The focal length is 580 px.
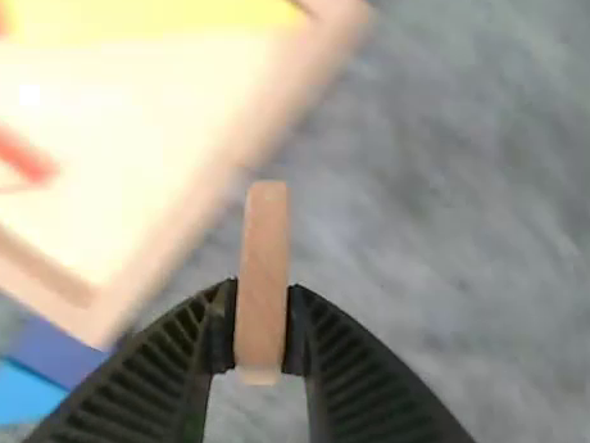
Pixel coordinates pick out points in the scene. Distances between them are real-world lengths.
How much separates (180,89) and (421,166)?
7.0 centimetres

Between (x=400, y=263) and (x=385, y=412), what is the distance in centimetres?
9.2

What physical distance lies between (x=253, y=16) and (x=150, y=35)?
0.085 ft

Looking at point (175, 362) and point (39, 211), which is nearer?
point (175, 362)

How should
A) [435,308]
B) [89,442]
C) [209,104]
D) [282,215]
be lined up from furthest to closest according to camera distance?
[435,308] > [209,104] > [282,215] > [89,442]

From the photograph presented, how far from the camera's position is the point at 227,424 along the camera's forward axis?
7.99 inches

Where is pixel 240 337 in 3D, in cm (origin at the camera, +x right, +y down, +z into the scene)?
(-1.1, 2.2, 11.4)

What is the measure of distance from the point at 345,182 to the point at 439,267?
0.135ft

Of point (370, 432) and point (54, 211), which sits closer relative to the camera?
point (370, 432)

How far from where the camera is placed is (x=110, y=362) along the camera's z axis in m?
0.098

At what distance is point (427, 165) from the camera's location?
165 mm

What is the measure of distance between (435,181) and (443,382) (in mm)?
72

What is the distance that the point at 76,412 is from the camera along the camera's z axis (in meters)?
0.087

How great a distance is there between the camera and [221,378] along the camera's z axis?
195 millimetres

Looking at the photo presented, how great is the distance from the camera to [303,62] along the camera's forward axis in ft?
0.479

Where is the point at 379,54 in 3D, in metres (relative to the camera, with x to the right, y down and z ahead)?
(0.022, -0.043, 0.151)

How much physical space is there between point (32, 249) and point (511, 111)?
139mm

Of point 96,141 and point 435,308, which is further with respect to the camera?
point 435,308

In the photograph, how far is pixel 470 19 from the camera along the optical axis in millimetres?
148

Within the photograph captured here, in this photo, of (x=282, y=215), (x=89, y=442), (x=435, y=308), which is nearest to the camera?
(x=89, y=442)

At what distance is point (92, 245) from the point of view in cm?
17.0

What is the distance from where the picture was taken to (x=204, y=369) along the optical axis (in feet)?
0.344

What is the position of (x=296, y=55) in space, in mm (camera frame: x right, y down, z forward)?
(0, -42, 146)
